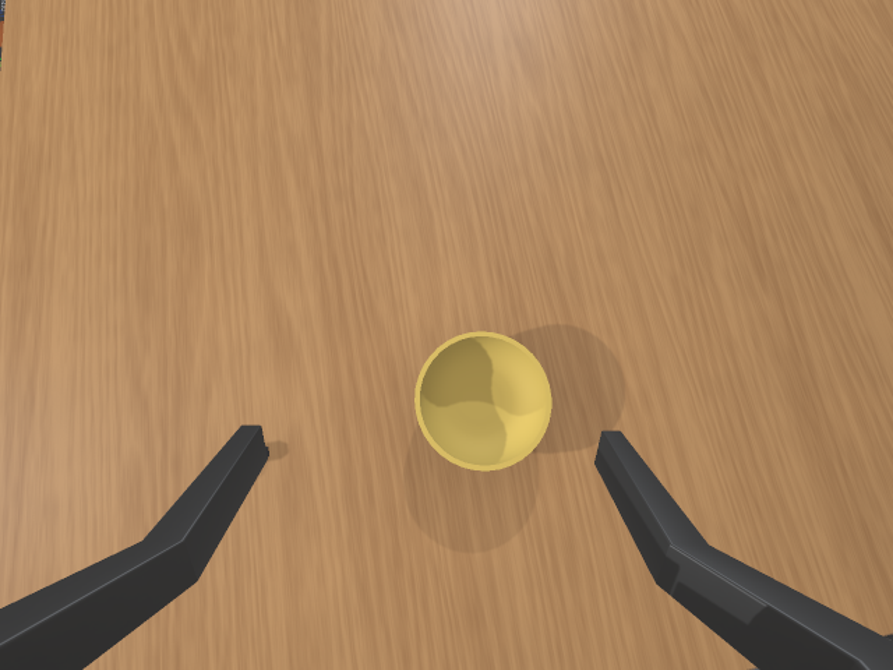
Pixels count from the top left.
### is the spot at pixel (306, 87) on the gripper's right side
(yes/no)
No.

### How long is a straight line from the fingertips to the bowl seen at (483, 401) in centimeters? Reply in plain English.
17.0 cm away.

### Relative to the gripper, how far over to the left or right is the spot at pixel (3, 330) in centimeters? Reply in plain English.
Roughly 27.7 cm left.

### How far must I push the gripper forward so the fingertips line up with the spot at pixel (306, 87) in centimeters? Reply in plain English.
About 28.6 cm, forward only.

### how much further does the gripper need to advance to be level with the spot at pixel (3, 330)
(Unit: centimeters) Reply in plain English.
16.6 cm along the approach axis.

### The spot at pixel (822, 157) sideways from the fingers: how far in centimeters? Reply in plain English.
Should be 30.6 cm right.

